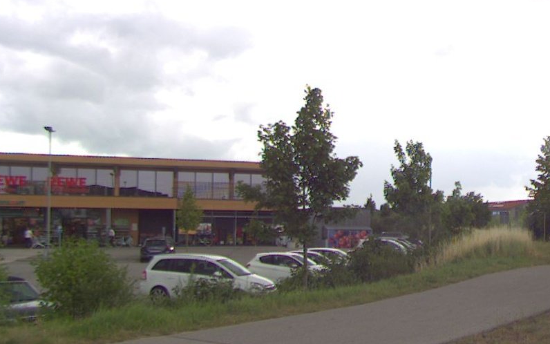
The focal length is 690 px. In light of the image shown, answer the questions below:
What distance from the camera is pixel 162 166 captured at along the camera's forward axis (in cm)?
7193

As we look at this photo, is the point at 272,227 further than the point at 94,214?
No

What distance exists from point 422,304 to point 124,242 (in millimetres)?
57313

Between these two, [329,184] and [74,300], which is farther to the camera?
[329,184]

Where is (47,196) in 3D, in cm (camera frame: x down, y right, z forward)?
(206, -1843, 6200)

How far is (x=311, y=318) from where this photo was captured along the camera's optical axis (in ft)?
30.7

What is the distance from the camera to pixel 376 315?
961cm

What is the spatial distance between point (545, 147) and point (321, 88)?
22.1m

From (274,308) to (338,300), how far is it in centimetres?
136

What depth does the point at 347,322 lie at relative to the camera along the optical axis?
9.05 meters

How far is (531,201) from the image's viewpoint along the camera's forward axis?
119 feet

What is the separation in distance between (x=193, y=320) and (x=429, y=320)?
10.4 ft

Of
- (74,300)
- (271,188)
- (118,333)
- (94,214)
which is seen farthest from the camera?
(94,214)

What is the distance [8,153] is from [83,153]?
6.19 m

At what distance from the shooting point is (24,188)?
69.2 meters

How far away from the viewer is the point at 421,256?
23.8 metres

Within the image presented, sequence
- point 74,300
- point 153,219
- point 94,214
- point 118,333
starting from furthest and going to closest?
1. point 153,219
2. point 94,214
3. point 74,300
4. point 118,333

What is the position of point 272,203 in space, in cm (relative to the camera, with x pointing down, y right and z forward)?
(84, -1, 1918)

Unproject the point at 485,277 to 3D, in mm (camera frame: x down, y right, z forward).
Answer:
(2424, 5016, 15781)

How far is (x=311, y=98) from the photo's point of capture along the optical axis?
19.4 meters

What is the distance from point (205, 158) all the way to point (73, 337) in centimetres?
6171

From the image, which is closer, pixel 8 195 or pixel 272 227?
pixel 272 227

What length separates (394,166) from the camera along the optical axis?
113 feet
